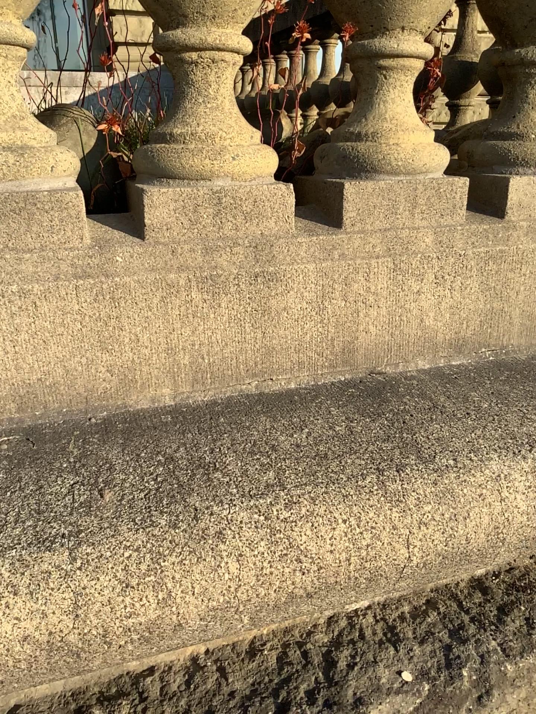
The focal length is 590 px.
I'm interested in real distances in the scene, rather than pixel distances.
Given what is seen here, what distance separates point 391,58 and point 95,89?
42cm

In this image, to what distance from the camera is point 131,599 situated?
1.72 ft

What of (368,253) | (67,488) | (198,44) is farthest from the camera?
(368,253)

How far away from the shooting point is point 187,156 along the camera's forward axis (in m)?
0.71

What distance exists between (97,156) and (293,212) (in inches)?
11.3

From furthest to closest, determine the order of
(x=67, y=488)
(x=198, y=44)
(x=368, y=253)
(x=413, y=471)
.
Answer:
(x=368, y=253), (x=198, y=44), (x=413, y=471), (x=67, y=488)

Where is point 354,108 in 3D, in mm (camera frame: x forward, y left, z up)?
(831, -123, 337)

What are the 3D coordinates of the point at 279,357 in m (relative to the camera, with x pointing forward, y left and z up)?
(0.78, -0.02, -0.01)

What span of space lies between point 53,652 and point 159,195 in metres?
0.49

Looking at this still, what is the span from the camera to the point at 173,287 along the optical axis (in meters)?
0.70

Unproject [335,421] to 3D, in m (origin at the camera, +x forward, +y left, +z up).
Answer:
(0.72, -0.08, -0.09)

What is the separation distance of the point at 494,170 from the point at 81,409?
0.68m

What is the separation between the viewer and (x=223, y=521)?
0.57 m

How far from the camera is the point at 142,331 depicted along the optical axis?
71 centimetres

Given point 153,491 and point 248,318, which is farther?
point 248,318

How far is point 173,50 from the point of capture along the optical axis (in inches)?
28.1

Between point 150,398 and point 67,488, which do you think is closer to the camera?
point 67,488

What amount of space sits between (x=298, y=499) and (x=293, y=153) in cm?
58

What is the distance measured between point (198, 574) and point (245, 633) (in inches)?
4.2

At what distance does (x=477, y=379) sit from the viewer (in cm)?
83

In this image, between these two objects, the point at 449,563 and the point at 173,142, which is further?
the point at 173,142

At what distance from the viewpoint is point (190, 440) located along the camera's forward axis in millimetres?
673

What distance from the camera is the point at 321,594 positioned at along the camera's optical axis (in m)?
0.59
